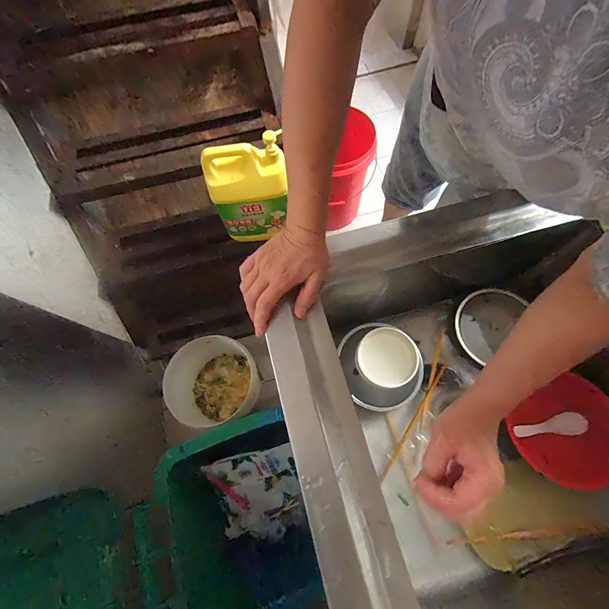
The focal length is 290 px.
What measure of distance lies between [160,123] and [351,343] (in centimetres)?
92.4

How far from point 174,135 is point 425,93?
2.379 feet

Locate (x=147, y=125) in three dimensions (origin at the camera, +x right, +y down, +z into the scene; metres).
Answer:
(-0.485, -0.553, 0.904)

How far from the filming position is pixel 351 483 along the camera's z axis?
297mm

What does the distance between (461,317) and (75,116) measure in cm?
113.3

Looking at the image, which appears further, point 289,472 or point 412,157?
point 289,472

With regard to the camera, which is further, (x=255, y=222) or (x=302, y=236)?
(x=255, y=222)

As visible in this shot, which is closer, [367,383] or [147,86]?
[367,383]

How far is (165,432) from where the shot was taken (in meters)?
1.089

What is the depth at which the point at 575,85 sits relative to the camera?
168mm

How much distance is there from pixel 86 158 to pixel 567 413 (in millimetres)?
1295

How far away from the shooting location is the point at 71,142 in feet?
2.849

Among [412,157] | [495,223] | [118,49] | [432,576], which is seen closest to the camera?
[495,223]

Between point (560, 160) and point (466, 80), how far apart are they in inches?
3.63

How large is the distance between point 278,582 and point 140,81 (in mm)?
1269

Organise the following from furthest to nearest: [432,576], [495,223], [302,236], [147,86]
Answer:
1. [147,86]
2. [432,576]
3. [495,223]
4. [302,236]

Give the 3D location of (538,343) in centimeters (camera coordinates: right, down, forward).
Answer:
(25.5, 4.3, 31.9)

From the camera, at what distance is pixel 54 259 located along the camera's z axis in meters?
0.798

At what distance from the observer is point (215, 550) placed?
0.688m

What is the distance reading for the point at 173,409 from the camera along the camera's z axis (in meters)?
1.034

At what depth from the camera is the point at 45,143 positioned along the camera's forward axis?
83.1 cm

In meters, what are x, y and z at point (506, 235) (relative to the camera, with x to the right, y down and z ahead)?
(0.279, -0.096, 0.403)

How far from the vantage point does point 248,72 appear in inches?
34.77
